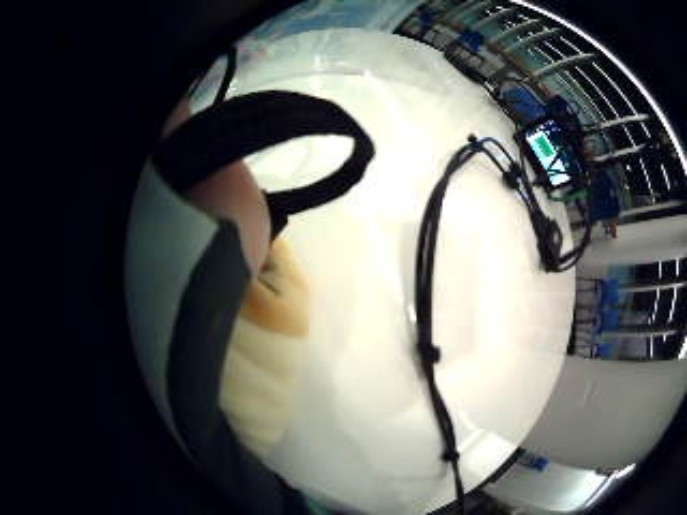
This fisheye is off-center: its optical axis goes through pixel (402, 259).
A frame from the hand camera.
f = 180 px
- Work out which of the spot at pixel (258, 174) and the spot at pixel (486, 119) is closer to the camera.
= spot at pixel (258, 174)
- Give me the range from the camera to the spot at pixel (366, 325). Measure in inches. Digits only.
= 3.5
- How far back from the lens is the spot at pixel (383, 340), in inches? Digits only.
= 3.6
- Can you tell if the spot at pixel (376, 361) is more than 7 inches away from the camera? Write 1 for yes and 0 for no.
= 0
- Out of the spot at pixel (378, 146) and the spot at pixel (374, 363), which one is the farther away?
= spot at pixel (378, 146)
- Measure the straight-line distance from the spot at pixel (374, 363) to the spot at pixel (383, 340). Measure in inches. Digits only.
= 0.6
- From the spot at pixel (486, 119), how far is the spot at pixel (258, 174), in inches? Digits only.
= 12.0
